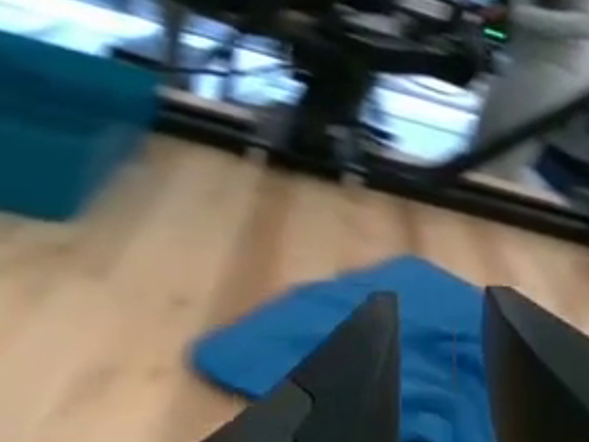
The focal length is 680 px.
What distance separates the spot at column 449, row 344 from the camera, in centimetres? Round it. 46 cm
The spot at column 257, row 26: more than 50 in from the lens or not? no
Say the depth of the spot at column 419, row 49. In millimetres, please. 730 mm
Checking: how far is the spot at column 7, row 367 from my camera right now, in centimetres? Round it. 36 cm
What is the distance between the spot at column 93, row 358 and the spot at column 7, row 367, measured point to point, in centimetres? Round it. 4 cm
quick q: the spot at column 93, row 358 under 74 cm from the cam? yes
